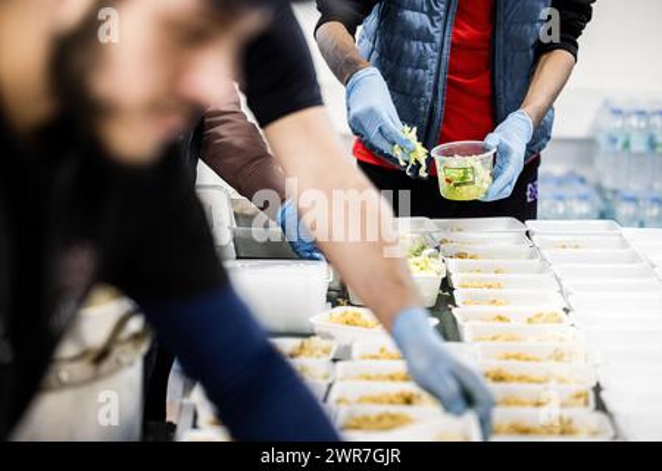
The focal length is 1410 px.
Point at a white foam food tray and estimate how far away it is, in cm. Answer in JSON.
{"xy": [415, 427], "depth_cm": 175.5}
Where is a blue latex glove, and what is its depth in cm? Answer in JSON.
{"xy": [440, 368], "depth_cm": 175.0}
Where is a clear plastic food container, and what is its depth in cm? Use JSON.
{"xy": [550, 426], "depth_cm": 180.3}
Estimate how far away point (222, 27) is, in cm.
139.5
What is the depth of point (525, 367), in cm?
193.9
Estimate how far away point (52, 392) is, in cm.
162.0
